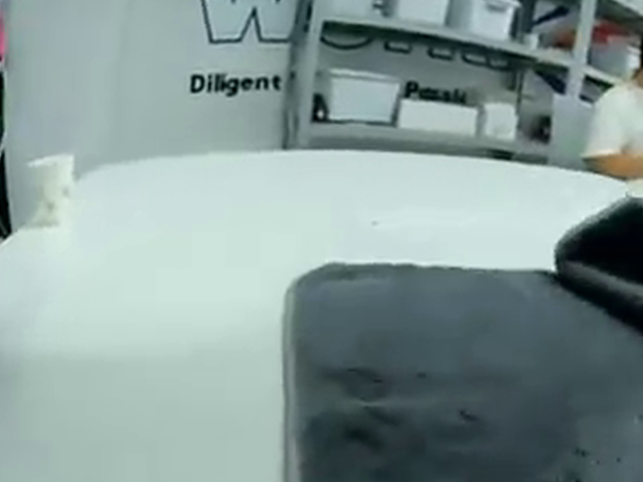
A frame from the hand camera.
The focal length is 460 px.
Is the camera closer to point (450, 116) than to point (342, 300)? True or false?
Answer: false
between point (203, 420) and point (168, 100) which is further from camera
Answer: point (168, 100)
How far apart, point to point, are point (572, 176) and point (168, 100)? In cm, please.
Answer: approx. 218.4 centimeters
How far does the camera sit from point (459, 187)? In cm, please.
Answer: approx. 78.9 centimeters
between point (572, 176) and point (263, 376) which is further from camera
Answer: point (572, 176)
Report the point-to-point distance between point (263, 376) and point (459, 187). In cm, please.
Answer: approx. 62.4 centimeters
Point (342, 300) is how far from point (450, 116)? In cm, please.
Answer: approx. 240.6 centimeters
